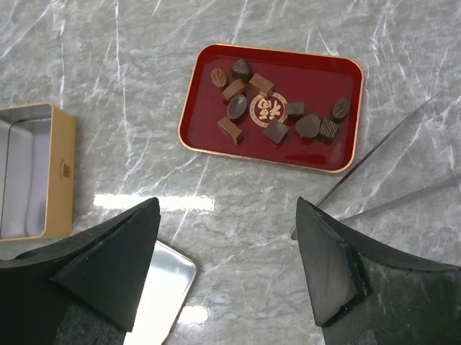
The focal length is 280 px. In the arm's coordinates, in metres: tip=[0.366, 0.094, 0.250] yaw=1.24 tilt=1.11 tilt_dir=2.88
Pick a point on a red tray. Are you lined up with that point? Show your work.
Red tray: pixel (324, 86)
Going straight down, the gripper lands at: (256, 224)
Error right in the image ≈ 0.100 m
Error up in the image ≈ 0.196 m
Image right, in the arm's axes = (cos(yaw), sin(yaw)) = (cos(1.24), sin(1.24)) = (0.325, 0.946)
Image up, in the arm's axes = (-sin(yaw), cos(yaw)) = (-0.946, 0.325)
Move = error right × image right + error up × image up = 0.100 × (0.325, 0.946) + 0.196 × (-0.946, 0.325) = (-0.153, 0.158) m
New position = tip + move = (0.366, 0.094) + (-0.153, 0.158) = (0.213, 0.252) m
Length of the move = √((-0.153)² + 0.158²) = 0.220 m
Lined up (within 0.02 m)? 0.220 ≥ 0.02, so no
